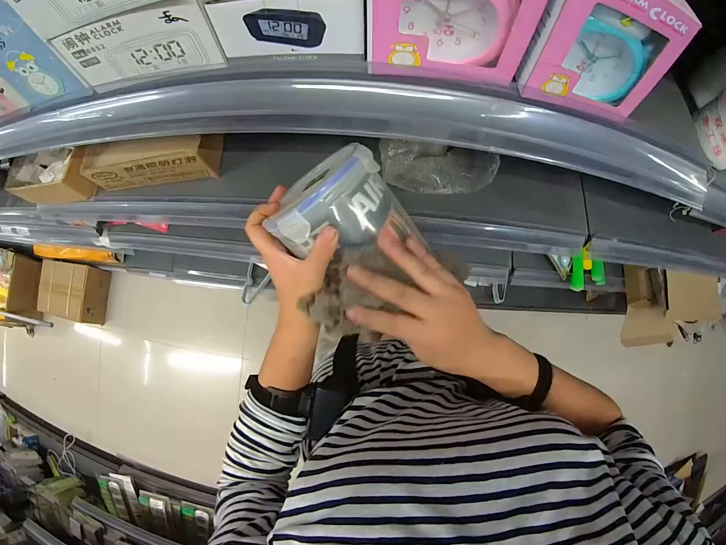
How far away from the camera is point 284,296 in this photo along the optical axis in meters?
0.341

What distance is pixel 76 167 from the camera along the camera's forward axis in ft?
1.487

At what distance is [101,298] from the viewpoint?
1215 millimetres

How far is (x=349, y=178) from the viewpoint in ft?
0.999

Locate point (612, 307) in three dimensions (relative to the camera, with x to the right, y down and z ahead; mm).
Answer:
(1066, 156, 1208)

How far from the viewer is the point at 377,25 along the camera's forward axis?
188mm

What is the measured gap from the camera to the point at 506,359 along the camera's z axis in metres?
0.323

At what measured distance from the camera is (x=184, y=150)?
458 mm

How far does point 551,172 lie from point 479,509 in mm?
526

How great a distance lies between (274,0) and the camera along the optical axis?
172mm

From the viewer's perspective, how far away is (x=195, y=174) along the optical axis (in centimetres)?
51.6

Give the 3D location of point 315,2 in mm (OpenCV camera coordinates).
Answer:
(-25, -175, 176)

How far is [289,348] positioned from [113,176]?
1.488 feet

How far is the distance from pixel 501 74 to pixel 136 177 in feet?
1.883

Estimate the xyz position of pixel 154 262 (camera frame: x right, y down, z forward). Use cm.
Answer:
(-83.8, -3.4, 123.7)

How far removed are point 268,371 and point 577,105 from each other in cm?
38.8
